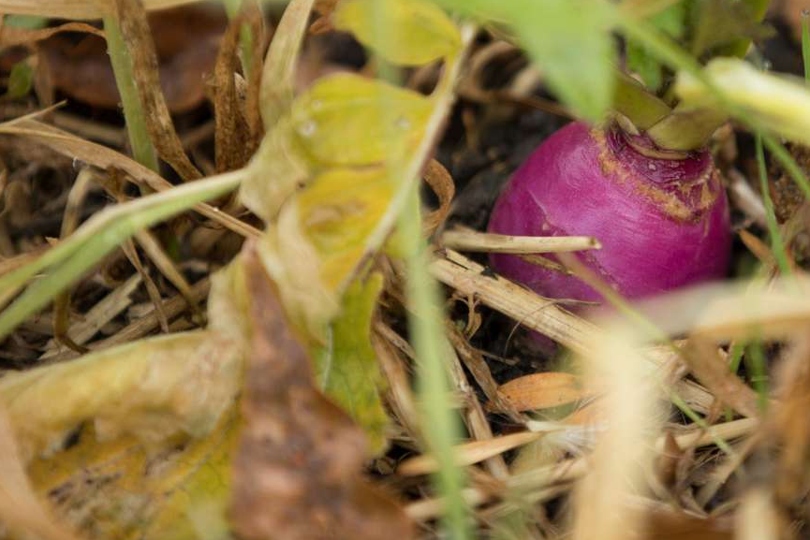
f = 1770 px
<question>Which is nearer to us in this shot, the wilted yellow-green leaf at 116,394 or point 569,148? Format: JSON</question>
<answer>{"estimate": "wilted yellow-green leaf at 116,394"}</answer>
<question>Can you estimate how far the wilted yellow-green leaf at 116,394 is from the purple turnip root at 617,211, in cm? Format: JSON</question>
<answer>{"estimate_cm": 14.9}</answer>
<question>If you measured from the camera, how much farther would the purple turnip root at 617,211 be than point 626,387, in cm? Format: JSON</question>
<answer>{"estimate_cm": 11.2}</answer>
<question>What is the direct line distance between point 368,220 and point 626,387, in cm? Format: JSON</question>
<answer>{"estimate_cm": 8.7}</answer>
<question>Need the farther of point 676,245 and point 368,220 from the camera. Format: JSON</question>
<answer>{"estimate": "point 676,245"}</answer>
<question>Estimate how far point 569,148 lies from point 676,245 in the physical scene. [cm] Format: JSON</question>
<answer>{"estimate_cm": 4.3}</answer>
